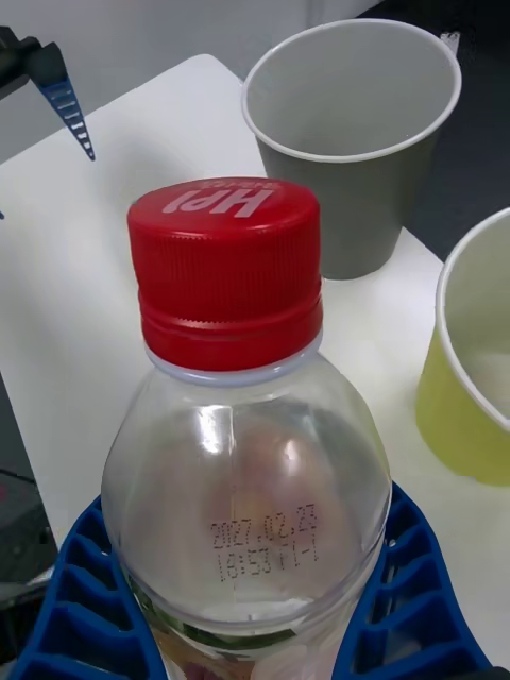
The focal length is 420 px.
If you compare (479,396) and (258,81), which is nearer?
(479,396)

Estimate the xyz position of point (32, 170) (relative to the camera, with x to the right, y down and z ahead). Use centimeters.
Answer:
(-42.6, -33.8, 80.7)

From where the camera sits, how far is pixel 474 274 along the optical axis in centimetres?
35.1

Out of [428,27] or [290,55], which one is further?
[428,27]

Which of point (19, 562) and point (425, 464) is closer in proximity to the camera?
point (425, 464)

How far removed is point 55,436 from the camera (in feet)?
1.788

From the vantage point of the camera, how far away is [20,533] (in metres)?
1.065

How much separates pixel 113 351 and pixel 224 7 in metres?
1.784

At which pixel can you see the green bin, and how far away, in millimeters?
(469, 404), 280 millimeters

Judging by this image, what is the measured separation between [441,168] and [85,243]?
1427mm

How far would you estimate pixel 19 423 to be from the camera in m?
0.563

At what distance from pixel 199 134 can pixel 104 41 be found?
3.945 feet

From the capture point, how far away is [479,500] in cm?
43.5

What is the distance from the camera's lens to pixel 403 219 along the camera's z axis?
502 mm

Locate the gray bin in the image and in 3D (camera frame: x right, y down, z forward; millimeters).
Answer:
(350, 214), at (105, -137, 442)

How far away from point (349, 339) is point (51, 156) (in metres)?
0.695

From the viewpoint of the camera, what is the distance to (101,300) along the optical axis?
635 millimetres

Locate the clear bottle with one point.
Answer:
(244,477)

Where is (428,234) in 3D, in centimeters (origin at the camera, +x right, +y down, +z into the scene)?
(61.8, -37.9, 144.4)

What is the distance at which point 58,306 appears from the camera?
642mm
